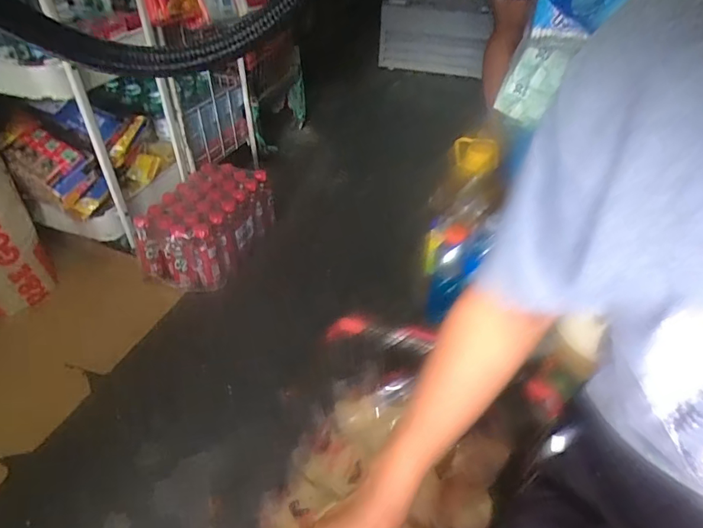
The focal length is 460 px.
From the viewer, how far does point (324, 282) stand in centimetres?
118.2

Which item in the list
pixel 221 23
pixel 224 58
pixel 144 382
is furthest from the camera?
pixel 224 58

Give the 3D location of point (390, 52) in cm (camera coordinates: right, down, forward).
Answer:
(17.4, -94.0, 204.6)

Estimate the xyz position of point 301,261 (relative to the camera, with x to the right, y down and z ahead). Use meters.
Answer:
(-0.129, -0.005, 1.186)

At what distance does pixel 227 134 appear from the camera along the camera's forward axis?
1.321 metres

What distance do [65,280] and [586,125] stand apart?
1.108 meters

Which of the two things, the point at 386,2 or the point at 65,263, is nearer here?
the point at 65,263

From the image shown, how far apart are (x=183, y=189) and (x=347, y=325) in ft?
2.035

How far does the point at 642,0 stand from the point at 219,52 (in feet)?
3.838

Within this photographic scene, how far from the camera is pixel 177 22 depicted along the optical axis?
1011mm

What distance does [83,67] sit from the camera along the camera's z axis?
1.105 meters

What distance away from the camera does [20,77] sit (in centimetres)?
82.0

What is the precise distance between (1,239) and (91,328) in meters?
0.272

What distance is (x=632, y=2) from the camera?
0.202m

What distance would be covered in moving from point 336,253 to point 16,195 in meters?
0.727

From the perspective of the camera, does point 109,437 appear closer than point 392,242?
Yes

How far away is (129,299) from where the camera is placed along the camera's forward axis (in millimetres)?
1108

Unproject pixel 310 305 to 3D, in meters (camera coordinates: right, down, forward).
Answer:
(-0.103, 0.106, 1.167)

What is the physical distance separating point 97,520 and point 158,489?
3.50 inches

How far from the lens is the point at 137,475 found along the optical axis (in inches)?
28.36

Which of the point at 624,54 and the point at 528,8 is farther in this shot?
the point at 528,8

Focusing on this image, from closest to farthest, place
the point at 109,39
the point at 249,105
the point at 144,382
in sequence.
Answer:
1. the point at 144,382
2. the point at 109,39
3. the point at 249,105

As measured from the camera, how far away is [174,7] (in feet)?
3.257
